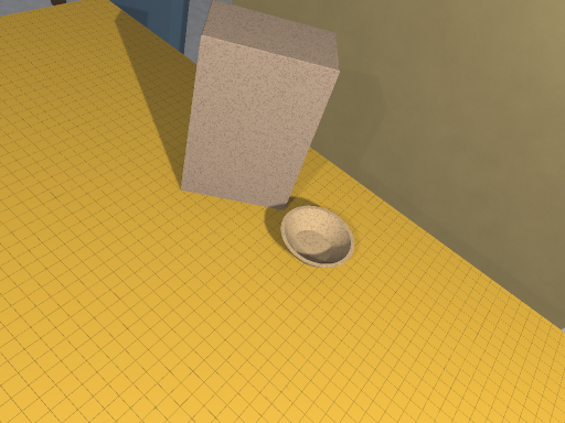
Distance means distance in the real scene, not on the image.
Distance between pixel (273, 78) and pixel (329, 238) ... 20.2 centimeters
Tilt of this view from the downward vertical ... 43°
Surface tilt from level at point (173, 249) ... 0°
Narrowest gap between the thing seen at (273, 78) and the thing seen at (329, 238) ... 1.9 centimeters
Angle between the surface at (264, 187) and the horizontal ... 90°
